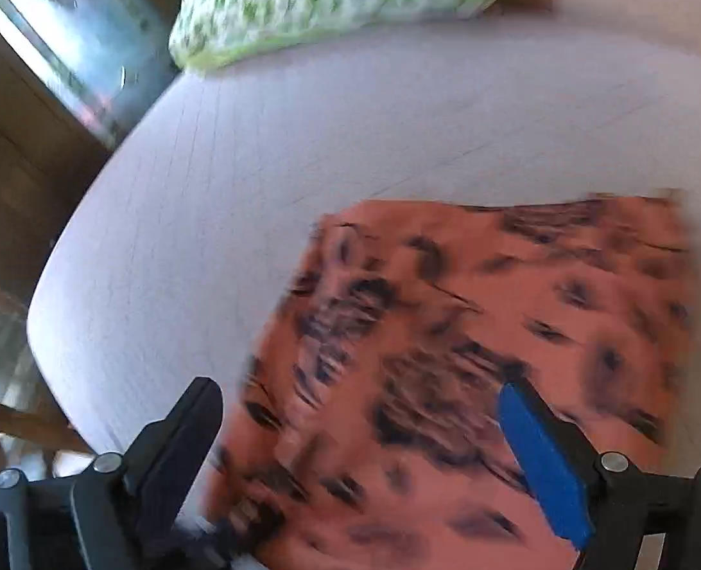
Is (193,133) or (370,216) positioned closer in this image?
(370,216)

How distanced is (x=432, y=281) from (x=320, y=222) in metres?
0.110

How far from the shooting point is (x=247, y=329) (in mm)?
291

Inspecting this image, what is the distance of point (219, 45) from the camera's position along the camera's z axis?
43.8 centimetres

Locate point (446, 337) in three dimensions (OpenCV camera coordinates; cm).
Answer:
(5.5, 3.0, 22.0)

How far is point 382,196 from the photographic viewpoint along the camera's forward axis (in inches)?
12.22

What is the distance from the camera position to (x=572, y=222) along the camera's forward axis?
0.748 ft

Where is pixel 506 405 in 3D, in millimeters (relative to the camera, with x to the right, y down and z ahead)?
(45, 35, 104)

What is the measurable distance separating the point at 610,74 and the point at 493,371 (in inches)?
13.61

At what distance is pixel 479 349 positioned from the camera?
0.684 feet

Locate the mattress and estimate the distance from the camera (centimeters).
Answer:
[287,150], 37.7 centimeters

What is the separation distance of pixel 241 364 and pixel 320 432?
9.3 cm

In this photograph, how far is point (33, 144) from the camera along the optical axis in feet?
2.263

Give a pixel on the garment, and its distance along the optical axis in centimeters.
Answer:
(477, 331), 21.4 centimeters

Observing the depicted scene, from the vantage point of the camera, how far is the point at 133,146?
51.1cm

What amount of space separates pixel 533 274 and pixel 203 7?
0.521 metres

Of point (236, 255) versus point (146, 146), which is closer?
point (236, 255)

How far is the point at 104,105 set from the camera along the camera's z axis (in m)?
0.818
